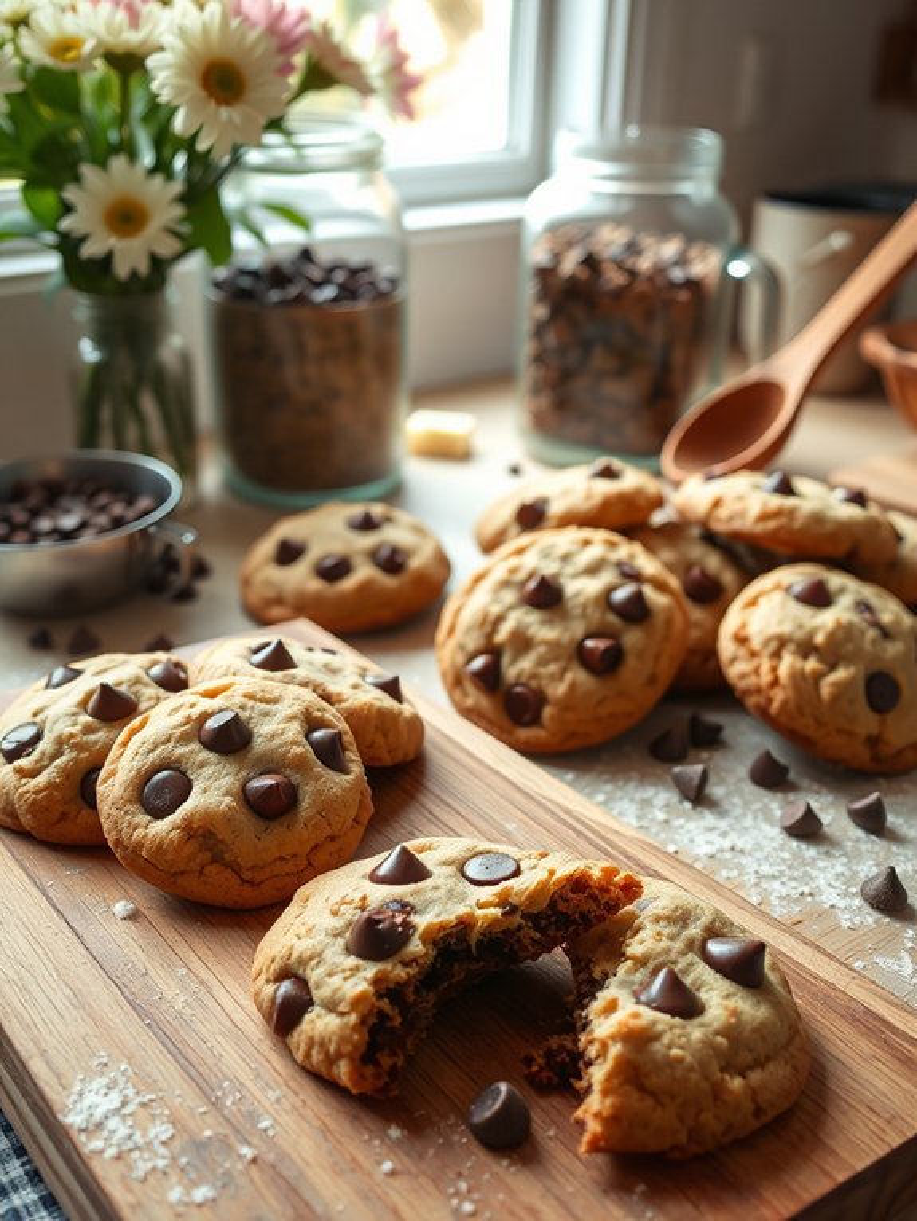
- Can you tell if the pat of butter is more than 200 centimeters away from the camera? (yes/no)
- No
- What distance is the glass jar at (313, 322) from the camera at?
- The glass jar at (313, 322) has a depth from the camera of 75.5 centimeters.
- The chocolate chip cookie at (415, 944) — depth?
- In camera coordinates, the chocolate chip cookie at (415, 944) has a depth of 51.0 centimeters.
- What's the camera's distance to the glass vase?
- The camera sees the glass vase at a depth of 76.0 centimeters.
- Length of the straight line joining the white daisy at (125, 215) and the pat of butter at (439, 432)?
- The direct distance between the white daisy at (125, 215) and the pat of butter at (439, 432) works out to 20.1 centimeters.
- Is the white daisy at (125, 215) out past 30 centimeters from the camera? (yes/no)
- Yes
